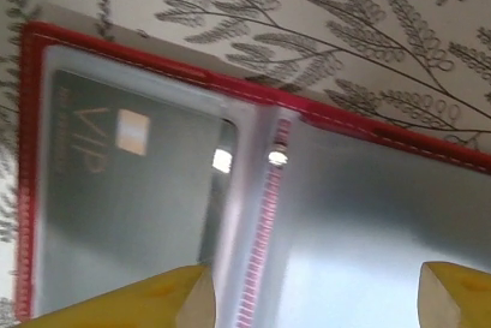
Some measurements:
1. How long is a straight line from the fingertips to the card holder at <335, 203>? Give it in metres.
roughly 0.025 m
